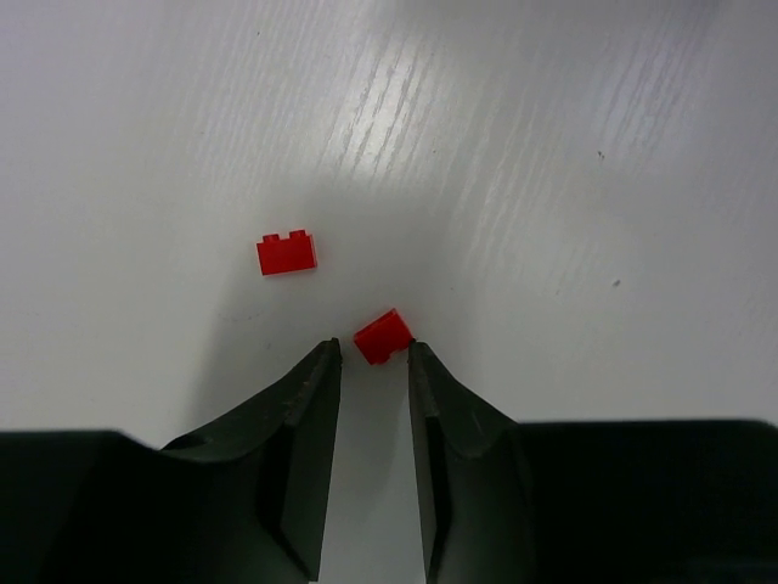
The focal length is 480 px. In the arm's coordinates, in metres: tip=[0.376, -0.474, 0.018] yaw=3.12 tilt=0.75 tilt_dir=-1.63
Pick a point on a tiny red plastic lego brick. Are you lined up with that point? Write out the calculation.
Tiny red plastic lego brick: at (293, 254)
Going straight down, the gripper lands at: (372, 352)
Gap right in the image ~ -0.023 m
Gap up in the image ~ 0.031 m
Image right, in the arm's axes = (cos(yaw), sin(yaw)) = (cos(3.12), sin(3.12)) = (-1.000, 0.022)
Image up, in the arm's axes = (-sin(yaw), cos(yaw)) = (-0.022, -1.000)
Move = gap right * image right + gap up * image up = -0.023 * (-1.000, 0.022) + 0.031 * (-0.022, -1.000) = (0.022, -0.032) m
Goal = tip + move = (0.376, -0.474) + (0.022, -0.032) = (0.398, -0.506) m
Length of the move = sqrt(0.022**2 + (-0.032)**2) = 0.039 m
Lined up (within 0.02 m)? 0.039 >= 0.02, so no
